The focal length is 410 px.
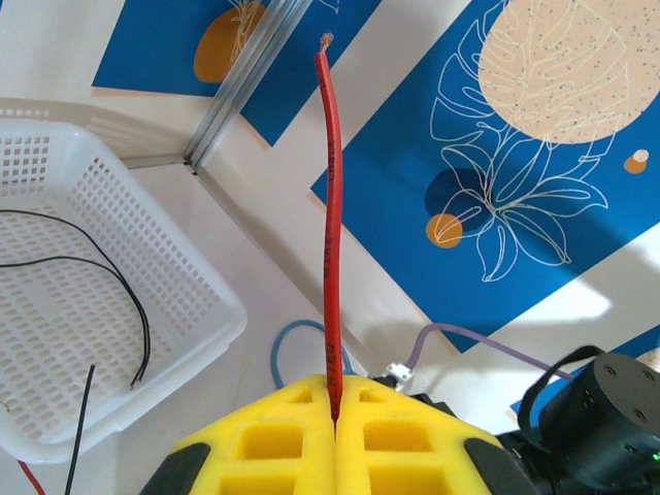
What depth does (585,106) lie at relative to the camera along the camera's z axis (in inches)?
22.49

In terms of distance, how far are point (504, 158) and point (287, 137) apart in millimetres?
388

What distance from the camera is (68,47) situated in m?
0.484

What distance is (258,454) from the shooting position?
0.242 feet

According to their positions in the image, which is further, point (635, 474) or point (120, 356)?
point (120, 356)

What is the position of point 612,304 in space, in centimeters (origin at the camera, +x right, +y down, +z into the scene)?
(43.3, 8.9, 61.8)

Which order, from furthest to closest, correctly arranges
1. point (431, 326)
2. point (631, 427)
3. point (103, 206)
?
point (431, 326), point (103, 206), point (631, 427)

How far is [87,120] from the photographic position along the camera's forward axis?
59.1 cm

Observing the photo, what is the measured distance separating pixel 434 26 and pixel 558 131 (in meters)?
0.246

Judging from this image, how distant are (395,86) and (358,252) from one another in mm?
299

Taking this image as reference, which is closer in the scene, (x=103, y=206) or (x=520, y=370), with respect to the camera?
(x=103, y=206)

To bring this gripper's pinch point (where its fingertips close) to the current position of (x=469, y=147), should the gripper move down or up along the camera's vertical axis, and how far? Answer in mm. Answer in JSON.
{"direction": "up", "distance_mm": 193}

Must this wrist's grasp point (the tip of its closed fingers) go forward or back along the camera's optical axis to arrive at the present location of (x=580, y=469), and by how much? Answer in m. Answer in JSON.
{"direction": "forward", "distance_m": 0.137}

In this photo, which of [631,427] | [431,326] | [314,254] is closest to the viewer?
[631,427]

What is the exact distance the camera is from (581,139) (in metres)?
0.583

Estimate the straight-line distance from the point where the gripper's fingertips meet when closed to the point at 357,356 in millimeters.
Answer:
755

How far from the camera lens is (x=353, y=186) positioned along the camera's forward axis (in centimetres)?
74.3

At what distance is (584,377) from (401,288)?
1.706 feet

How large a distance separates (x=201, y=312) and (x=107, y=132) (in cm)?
35.6

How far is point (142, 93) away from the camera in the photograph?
0.631m

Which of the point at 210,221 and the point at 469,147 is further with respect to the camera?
the point at 210,221

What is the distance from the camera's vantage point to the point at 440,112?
0.651 metres

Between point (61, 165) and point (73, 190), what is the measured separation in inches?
1.35

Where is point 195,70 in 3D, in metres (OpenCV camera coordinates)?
(-0.227, -0.295, 0.675)

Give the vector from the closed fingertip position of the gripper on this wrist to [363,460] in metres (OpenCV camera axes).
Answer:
(0.003, -0.003, -0.033)

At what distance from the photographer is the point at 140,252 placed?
1.704 feet

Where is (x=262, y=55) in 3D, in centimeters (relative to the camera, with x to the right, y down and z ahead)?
(-12.3, -34.7, 73.1)
